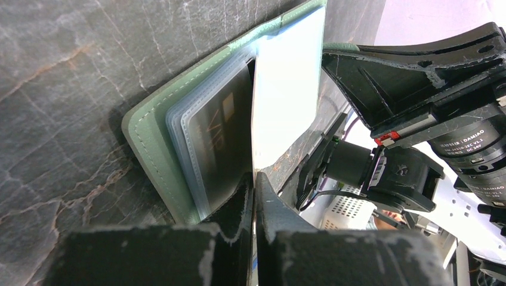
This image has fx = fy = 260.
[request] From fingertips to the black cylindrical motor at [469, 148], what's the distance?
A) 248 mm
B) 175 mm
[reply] B) 175 mm
